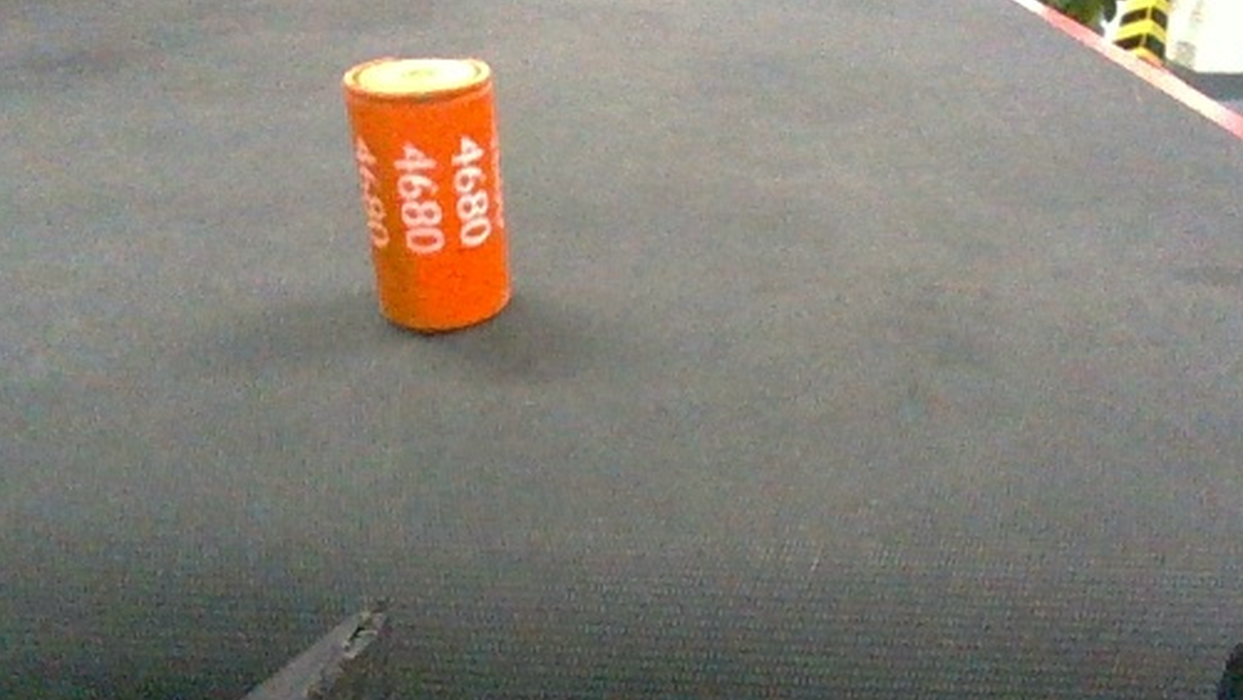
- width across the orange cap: 44 millimetres
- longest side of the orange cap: 87 millimetres
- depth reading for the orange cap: 312 millimetres
